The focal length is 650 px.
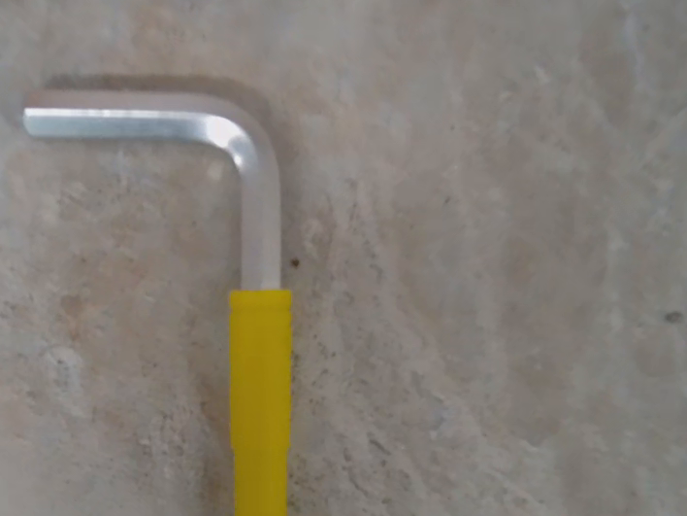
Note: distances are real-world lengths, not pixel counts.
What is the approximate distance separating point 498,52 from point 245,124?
0.041 m

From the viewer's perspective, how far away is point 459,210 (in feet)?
0.361

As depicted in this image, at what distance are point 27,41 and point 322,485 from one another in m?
0.078

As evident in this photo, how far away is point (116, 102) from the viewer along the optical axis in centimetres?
9.8

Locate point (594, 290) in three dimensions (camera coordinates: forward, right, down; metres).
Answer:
(0.115, 0.041, 0.006)

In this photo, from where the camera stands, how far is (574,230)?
4.48 inches

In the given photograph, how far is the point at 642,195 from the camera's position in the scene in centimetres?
11.6

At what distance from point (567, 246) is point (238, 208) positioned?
0.054 metres

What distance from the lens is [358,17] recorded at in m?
0.107

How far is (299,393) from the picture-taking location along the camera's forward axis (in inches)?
4.16

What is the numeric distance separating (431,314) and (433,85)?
33 mm

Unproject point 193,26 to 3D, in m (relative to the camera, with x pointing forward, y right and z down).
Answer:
(0.102, -0.023, -0.031)

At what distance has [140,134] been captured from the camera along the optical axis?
99mm

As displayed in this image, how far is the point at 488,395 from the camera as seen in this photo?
0.112m

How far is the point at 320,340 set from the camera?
0.106 meters

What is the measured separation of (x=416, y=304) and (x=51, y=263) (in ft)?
0.191

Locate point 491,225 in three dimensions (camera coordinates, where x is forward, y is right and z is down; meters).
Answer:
(0.111, 0.023, -0.004)

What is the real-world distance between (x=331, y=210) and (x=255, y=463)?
0.127ft
